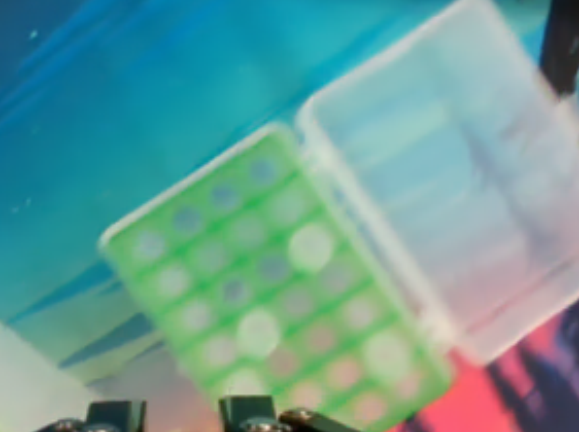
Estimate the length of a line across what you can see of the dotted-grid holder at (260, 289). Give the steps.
True size ≈ 8.5 cm
Edge pixels: (185, 372), (365, 251)
Size in pixels = √((365 − 185)² + (372 − 251)²) = 217 px
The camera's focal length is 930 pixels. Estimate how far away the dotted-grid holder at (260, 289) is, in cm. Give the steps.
Distance from the camera = focal length × true size / size in pixels = 930 × 8.5 / 217 = 36.4 cm
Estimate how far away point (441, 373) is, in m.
0.361
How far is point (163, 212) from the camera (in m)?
0.365
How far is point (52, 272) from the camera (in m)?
0.501
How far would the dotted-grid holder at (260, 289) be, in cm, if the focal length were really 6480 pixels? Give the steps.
Distance from the camera = focal length × true size / size in pixels = 6480 × 8.5 / 217 = 253.8 cm
